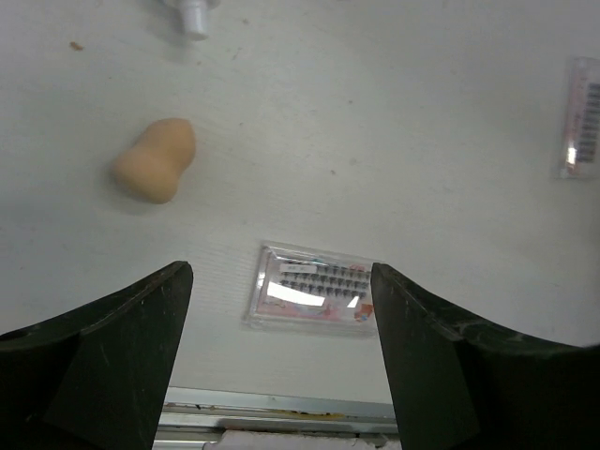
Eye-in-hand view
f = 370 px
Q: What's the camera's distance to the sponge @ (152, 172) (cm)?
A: The sponge @ (152, 172) sits 21.0 centimetres from the camera.
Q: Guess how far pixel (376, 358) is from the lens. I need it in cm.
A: The z-distance from the camera to pixel (376, 358) is 33.5 centimetres.
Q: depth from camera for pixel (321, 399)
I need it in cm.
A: In this image, the depth of pixel (321, 399) is roughly 32.3 centimetres.
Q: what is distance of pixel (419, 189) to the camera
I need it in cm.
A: Pixel (419, 189) is at a depth of 32.1 centimetres.
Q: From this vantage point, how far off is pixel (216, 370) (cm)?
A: The range from the camera to pixel (216, 370) is 28.2 centimetres.
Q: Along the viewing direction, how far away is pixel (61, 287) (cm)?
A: The distance from the camera to pixel (61, 287) is 23.4 centimetres.
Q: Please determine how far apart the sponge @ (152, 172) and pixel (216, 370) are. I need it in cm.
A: Measured point to point, the sponge @ (152, 172) and pixel (216, 370) are 16.0 centimetres apart.
